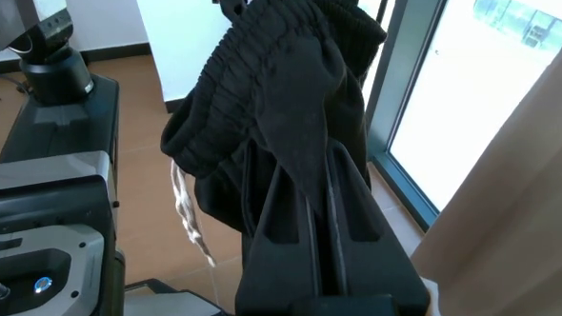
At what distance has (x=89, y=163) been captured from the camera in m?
0.434

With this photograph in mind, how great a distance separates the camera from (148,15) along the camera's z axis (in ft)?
4.819

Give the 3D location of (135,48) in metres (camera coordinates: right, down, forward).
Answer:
(-1.085, -0.825, 2.333)

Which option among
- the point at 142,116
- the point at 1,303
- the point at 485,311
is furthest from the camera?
the point at 142,116

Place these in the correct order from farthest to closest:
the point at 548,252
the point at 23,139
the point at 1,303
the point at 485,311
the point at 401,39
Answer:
1. the point at 401,39
2. the point at 485,311
3. the point at 548,252
4. the point at 23,139
5. the point at 1,303

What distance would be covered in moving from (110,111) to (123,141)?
1.465 m

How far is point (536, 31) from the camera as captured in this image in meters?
0.861

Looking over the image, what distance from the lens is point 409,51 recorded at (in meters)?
1.261

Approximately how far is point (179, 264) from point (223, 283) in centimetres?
21.0

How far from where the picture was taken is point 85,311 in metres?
0.325

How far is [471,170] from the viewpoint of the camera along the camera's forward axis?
83.4cm

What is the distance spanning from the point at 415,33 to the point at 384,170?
69.6 cm

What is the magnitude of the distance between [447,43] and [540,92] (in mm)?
629

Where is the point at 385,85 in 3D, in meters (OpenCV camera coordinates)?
(0.459, -0.321, 1.348)

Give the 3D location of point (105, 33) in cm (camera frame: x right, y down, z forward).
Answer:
(-122.8, -87.0, 217.9)

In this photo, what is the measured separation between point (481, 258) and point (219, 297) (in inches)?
36.65

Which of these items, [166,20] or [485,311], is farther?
[166,20]

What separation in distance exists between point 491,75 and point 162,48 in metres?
1.482

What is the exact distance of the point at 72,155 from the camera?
43.9 centimetres

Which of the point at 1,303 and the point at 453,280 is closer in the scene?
the point at 1,303

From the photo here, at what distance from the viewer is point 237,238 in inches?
54.76

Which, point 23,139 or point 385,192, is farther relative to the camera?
point 385,192

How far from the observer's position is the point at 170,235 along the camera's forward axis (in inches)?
55.18
